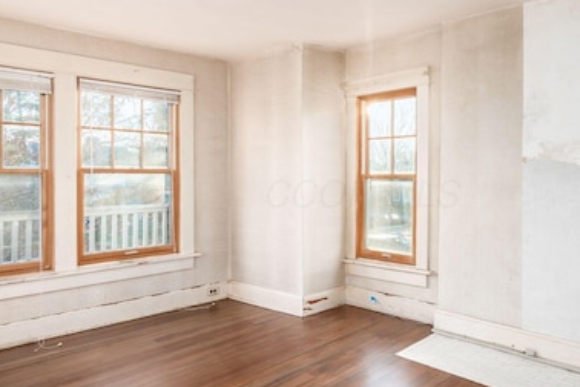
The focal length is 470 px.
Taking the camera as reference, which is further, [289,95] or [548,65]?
[289,95]

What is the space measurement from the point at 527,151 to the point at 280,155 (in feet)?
8.14

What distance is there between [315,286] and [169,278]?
4.99ft

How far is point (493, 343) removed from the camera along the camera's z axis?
3.54 metres

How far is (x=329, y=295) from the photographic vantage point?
4855 mm

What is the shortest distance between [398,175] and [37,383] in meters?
3.26

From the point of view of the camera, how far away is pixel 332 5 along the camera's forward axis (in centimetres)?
359

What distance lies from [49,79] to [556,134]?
4188 mm

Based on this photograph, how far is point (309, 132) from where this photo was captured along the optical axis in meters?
4.72

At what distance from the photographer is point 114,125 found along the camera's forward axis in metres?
4.81

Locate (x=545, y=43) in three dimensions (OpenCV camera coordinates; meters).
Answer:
(1.87, -1.10, 3.19)

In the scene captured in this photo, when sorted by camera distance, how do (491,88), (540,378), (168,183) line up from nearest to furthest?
(540,378), (491,88), (168,183)

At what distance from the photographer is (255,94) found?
17.1ft

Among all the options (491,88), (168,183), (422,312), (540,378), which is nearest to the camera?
(540,378)

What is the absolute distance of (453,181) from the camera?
3873 millimetres

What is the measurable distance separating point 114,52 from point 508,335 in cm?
432

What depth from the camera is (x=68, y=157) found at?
4505mm

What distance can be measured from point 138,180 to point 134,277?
3.14ft

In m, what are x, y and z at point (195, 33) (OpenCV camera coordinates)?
(-0.82, -1.45, 4.42)

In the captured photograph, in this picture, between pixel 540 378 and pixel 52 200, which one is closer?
pixel 540 378

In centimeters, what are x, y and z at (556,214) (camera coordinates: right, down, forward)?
(194, 15, 315)

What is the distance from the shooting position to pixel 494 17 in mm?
3525

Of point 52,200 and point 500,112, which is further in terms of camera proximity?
point 52,200
